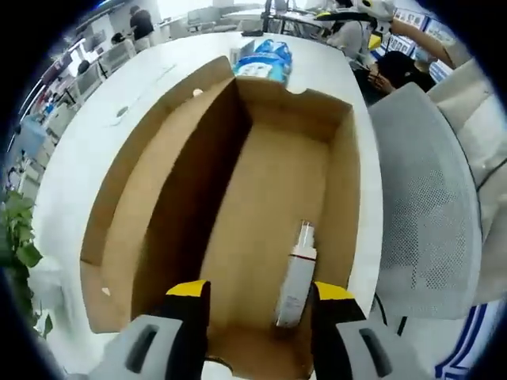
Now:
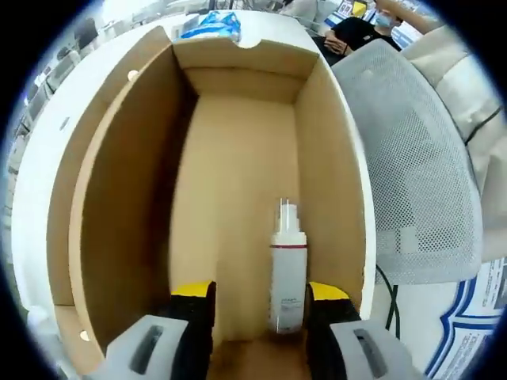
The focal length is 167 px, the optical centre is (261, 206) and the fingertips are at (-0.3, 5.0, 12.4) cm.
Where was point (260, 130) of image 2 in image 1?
[298, 162]
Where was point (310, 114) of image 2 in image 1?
[338, 155]
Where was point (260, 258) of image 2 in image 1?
[279, 264]
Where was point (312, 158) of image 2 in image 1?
[334, 192]
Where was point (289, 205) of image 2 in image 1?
[308, 226]
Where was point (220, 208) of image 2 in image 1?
[256, 220]
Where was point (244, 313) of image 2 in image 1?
[255, 305]
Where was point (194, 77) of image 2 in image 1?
[250, 107]
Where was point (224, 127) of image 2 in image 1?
[270, 155]
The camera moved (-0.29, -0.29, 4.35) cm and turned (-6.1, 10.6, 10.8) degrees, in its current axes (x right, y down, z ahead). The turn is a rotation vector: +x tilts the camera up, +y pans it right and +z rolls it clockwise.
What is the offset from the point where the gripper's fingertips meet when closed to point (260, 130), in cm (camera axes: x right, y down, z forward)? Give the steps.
In image 1: (298, 162)
Lens distortion: too large to triangulate
Depth ~ 17.3 cm
Right of the camera ~ -0.1 cm
Down from the camera ~ -8.5 cm
From the fingertips = (right, down, depth) - fingertips = (-0.1, -8.5, 17.3) - (-0.3, 5.0, 12.4) = (0.2, -13.5, 4.9) cm
Is that point where the fingertips would close? no
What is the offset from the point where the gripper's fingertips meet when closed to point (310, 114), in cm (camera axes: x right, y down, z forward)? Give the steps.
In image 1: (338, 155)
Lens distortion: too large to triangulate
Depth ~ 14.4 cm
Right of the camera ~ 4.9 cm
Down from the camera ~ -9.2 cm
From the fingertips = (right, down, depth) - fingertips = (4.9, -9.2, 14.4) - (-0.3, 5.0, 12.4) = (5.2, -14.2, 2.0) cm
Is that point where the fingertips would close? no
